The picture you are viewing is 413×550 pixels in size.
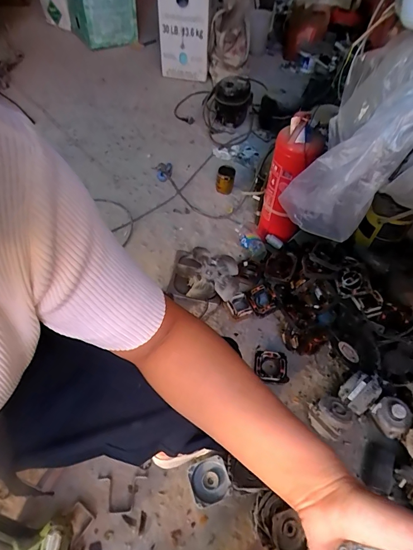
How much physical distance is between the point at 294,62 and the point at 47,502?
2.176 m

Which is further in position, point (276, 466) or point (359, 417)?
point (359, 417)

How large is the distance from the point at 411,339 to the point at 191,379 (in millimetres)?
717

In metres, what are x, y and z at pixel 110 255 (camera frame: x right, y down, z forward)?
(-0.075, -0.015, 0.275)

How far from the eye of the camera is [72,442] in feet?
1.376

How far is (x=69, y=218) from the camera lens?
0.726ft

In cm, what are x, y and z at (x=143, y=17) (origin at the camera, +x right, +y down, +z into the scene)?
(-35.8, -145.8, 197.2)

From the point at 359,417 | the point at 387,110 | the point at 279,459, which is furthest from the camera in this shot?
the point at 359,417

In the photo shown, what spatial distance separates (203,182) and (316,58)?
1.026 metres

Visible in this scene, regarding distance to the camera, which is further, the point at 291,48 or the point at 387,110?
the point at 291,48

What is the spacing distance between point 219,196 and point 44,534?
106.2cm

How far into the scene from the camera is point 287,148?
903 millimetres

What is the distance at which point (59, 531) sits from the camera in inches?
24.93

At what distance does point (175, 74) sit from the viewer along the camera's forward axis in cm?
173.1

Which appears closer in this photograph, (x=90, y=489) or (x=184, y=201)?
(x=90, y=489)

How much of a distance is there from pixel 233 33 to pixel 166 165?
677 mm

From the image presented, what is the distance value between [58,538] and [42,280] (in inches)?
25.41

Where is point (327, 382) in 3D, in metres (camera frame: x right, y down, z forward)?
(0.310, 0.275, 0.891)

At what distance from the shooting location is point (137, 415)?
387 mm

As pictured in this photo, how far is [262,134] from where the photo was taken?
1514 millimetres

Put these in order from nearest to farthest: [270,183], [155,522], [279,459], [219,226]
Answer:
[279,459]
[155,522]
[270,183]
[219,226]

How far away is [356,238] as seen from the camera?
111.6 cm

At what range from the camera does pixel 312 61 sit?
5.852ft
